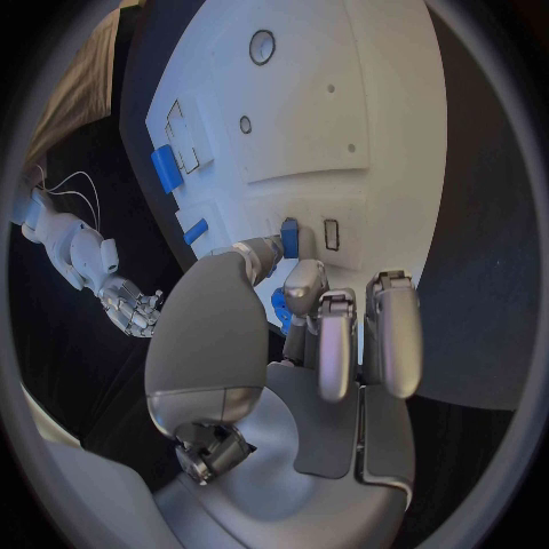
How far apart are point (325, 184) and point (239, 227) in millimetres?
127

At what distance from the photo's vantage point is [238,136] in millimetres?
117

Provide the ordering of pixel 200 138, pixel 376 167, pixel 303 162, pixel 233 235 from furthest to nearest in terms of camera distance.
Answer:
1. pixel 233 235
2. pixel 200 138
3. pixel 303 162
4. pixel 376 167

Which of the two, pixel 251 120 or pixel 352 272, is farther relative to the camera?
pixel 352 272

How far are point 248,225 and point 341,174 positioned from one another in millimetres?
123

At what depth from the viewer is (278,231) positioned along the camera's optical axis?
158mm

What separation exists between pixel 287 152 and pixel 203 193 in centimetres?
15.7

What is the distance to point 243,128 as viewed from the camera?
11.0 centimetres

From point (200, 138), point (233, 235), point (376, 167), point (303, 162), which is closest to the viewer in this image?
point (376, 167)

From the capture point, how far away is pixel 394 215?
0.091 metres

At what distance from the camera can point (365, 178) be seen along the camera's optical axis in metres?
0.090

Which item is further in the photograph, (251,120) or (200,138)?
(200,138)

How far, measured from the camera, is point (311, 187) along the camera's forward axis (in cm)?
11.6

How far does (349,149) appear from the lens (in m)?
0.081

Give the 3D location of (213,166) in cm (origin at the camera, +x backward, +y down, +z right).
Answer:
(-16.4, -10.5, -7.8)

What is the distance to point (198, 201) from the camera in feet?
0.734

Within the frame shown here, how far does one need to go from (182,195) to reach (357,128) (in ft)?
0.926

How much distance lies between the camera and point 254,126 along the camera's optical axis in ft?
0.342

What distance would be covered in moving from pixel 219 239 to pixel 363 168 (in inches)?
8.08

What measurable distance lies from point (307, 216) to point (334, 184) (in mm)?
32

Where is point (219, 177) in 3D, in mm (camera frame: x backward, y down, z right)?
(-170, -95, -71)

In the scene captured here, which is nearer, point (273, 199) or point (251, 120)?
point (251, 120)

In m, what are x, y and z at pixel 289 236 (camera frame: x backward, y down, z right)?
(-0.133, -0.027, 0.011)
